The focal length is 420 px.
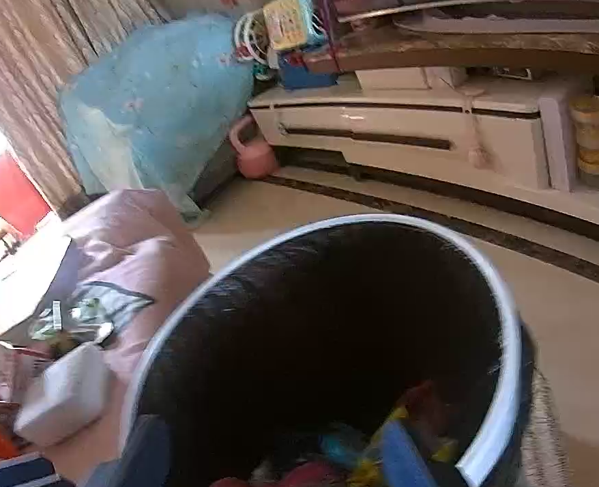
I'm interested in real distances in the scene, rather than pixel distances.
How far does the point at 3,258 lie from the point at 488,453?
3.687 meters

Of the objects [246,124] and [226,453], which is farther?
[246,124]

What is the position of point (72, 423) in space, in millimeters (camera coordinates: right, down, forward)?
(-145, 110, 222)

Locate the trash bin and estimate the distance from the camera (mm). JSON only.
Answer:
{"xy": [501, 419], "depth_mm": 118}

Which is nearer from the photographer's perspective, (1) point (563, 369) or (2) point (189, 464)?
(2) point (189, 464)

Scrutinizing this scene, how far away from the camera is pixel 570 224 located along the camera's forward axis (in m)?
0.795

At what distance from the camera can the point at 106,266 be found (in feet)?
1.418

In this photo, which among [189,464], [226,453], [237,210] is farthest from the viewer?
[237,210]

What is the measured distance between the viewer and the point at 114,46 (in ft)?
6.686

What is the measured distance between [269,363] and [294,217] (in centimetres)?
107.5

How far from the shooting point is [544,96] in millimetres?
697

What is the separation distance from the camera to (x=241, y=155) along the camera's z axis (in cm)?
163.9

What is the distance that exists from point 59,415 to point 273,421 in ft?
0.470

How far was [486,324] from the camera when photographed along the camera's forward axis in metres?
0.172

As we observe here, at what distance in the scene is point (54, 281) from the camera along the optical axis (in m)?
0.414

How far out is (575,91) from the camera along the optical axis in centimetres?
69.5

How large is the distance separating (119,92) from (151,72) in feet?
0.577

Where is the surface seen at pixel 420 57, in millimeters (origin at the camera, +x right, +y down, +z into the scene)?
(278, -434, 871)
